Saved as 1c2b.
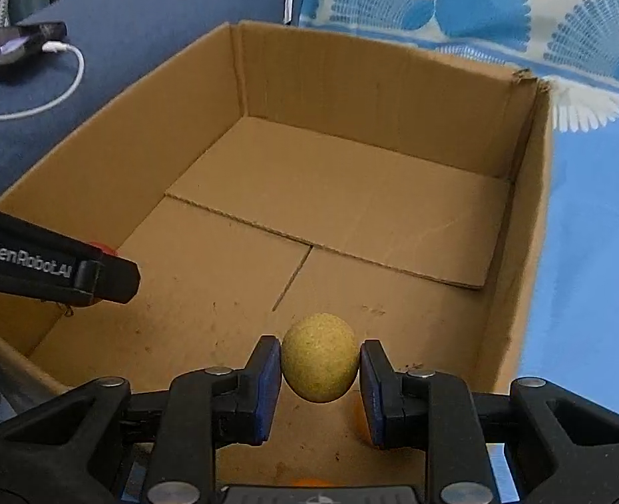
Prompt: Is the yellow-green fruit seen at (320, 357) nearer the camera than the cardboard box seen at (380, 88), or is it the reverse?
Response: The yellow-green fruit

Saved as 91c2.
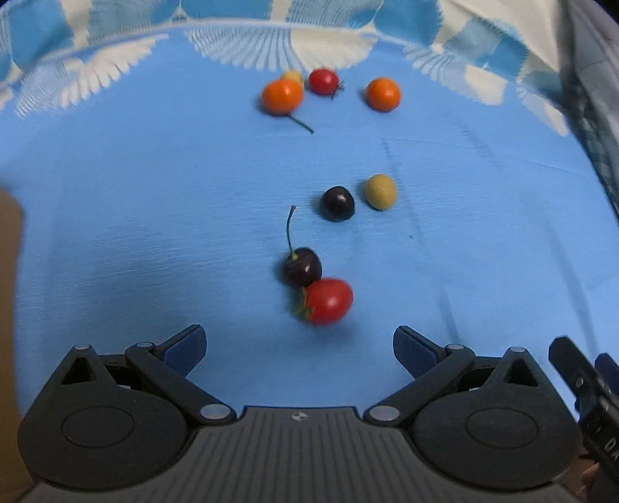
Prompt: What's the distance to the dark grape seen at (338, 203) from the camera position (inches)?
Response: 7.9 inches

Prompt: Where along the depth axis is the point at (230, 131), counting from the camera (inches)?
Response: 9.0 inches

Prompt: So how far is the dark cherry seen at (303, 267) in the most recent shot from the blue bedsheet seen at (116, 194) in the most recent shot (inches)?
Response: 6.3 inches

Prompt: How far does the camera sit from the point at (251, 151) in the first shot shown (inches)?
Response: 17.1 inches

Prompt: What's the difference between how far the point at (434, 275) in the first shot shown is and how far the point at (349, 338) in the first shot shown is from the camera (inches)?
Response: 7.5 inches

